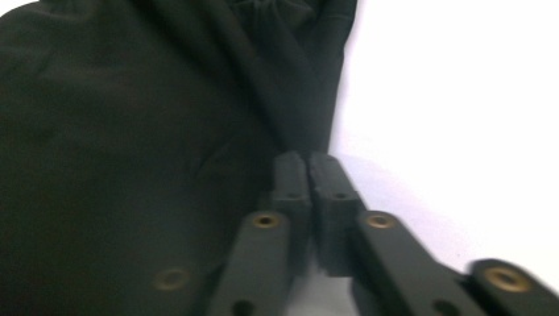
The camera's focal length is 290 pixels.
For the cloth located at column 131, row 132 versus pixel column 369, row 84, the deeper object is pixel column 369, row 84.
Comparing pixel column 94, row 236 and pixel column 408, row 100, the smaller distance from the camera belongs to pixel column 94, row 236.
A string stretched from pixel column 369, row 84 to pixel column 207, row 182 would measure 97 millimeters.
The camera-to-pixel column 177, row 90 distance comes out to 143 millimeters.
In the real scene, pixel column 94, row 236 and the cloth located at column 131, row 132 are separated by 45 millimeters, point to point.
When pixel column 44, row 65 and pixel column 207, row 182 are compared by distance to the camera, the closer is pixel column 207, row 182.
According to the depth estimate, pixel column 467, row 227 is 117 millimeters from the camera.
